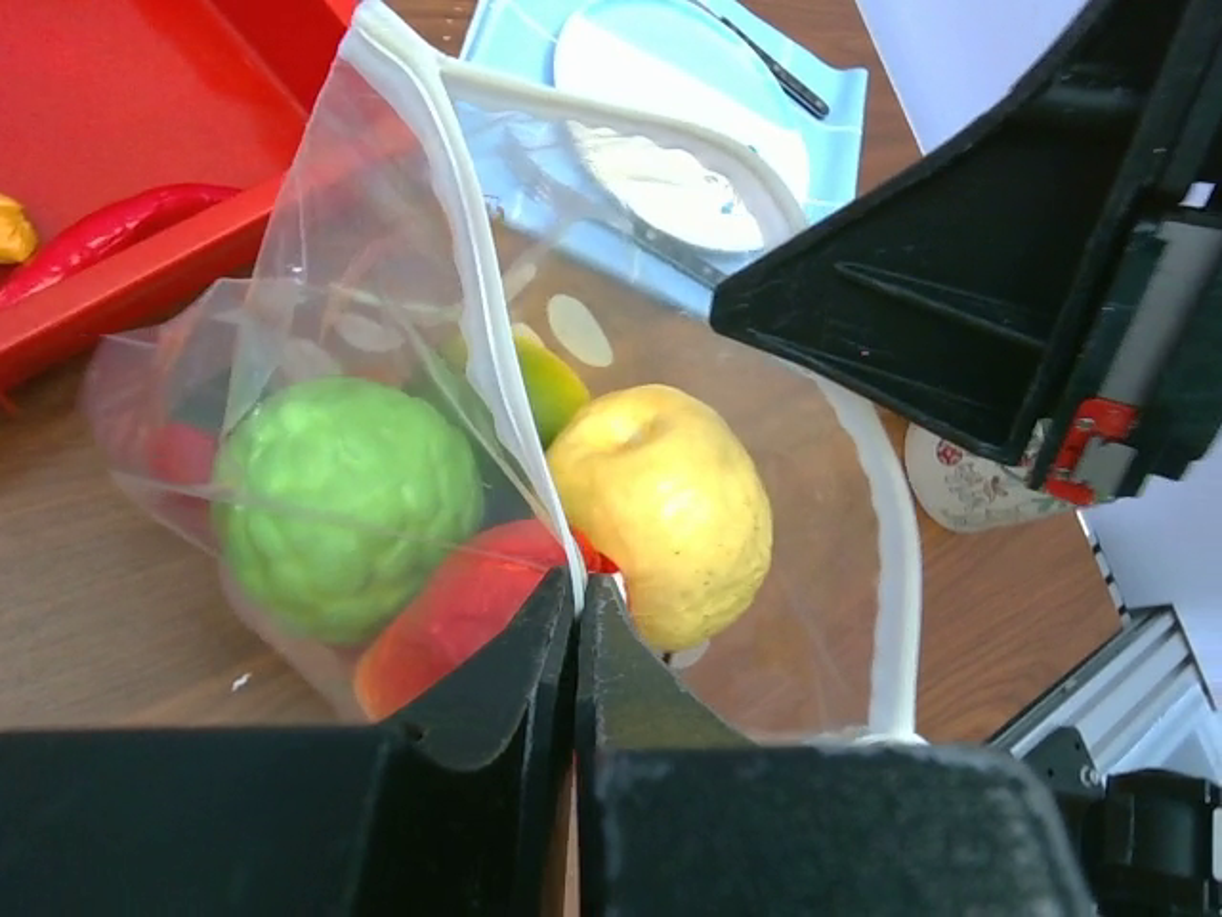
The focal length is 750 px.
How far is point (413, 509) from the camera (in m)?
0.196
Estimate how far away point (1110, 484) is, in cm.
12.5
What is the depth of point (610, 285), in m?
0.472
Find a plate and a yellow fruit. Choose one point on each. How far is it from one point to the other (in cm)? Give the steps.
Plate: at (663, 58), depth ≈ 53.2 cm
Yellow fruit: at (655, 476), depth ≈ 19.9 cm
Difference in the image plane ≈ 29.6 cm
Depth difference = 53.2 - 19.9 = 33.3 cm
Total distance = √(difference in the image plane² + depth difference²) = √(29.6² + 33.3²) = 44.6 cm
